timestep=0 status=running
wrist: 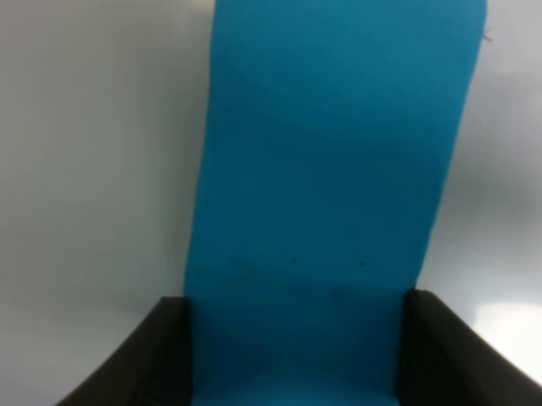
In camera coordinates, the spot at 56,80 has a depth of 11.7 cm.
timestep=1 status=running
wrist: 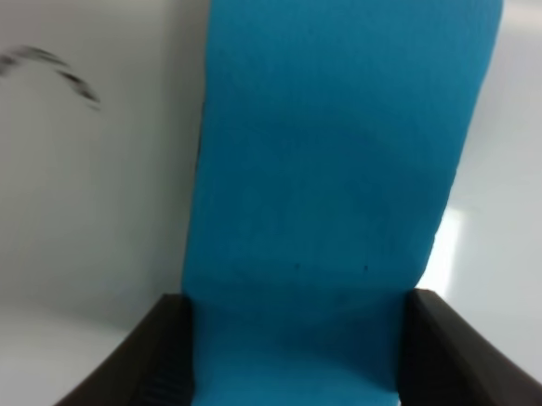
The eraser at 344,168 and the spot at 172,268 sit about 4.4 cm from each other.
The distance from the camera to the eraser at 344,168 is 10.8 cm.
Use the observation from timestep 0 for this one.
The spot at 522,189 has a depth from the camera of 11.7 cm.
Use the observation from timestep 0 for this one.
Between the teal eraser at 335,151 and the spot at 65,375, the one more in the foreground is the teal eraser at 335,151.
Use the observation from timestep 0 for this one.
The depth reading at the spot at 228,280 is 11.5 cm.
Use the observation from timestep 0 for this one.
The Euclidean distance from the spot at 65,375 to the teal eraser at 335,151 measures 8.3 cm.
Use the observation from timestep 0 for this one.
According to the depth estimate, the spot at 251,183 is 11.1 cm from the camera.
